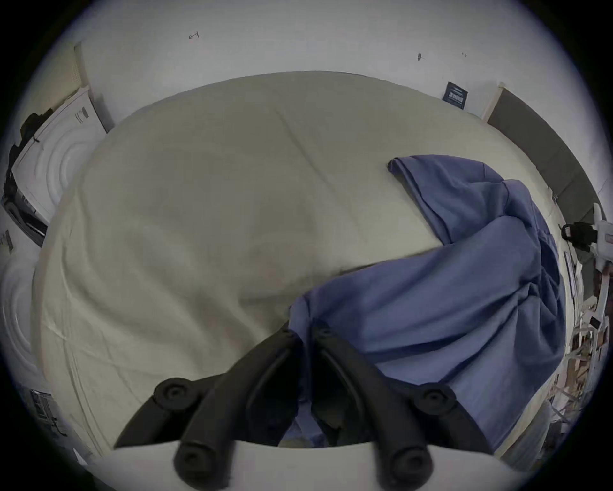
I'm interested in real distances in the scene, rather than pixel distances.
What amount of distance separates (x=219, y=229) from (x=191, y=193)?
2.34 inches

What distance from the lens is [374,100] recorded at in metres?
0.295

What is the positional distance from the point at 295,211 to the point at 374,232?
0.063 metres

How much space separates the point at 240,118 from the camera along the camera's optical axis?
0.220 metres

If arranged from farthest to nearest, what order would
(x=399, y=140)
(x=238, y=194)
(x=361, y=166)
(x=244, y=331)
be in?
(x=399, y=140) > (x=361, y=166) > (x=238, y=194) > (x=244, y=331)

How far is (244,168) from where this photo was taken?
0.159 metres

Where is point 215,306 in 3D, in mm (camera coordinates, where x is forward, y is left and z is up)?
(103, 59, -39)

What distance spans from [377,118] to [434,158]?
0.141 meters

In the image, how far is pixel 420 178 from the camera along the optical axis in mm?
150

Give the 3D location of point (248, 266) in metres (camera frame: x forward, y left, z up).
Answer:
(0.117, 0.039, -0.013)

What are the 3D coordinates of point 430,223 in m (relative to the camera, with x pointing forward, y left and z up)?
(0.137, -0.110, 0.020)

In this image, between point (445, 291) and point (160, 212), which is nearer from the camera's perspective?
point (445, 291)

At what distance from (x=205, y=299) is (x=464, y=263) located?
0.666 feet

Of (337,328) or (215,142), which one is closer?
(337,328)

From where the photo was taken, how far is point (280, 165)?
0.162 m

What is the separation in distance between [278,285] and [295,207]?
62 mm

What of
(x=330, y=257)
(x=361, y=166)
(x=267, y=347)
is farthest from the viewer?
(x=361, y=166)

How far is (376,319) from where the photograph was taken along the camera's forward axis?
112 mm

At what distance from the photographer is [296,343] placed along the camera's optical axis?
0.281 ft

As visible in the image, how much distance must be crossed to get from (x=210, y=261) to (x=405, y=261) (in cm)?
14.0

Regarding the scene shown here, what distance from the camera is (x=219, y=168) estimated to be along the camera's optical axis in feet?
0.526

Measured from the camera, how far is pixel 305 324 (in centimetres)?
10.2

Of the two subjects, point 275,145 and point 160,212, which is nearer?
point 160,212
